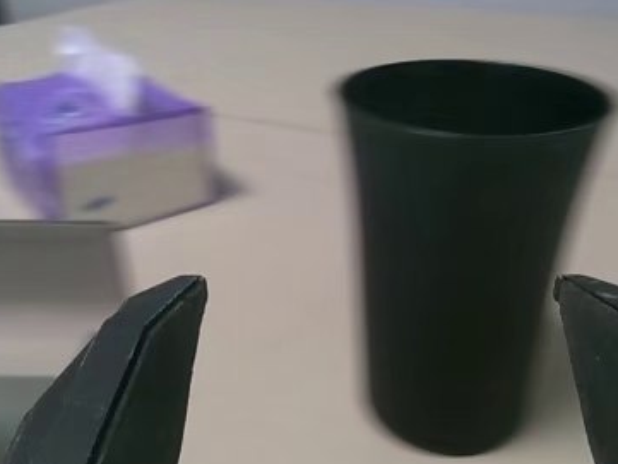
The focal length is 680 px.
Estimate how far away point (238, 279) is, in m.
0.331
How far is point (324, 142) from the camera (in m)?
0.505
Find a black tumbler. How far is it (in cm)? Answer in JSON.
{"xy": [466, 252], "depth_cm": 18.1}
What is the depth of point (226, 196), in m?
0.420
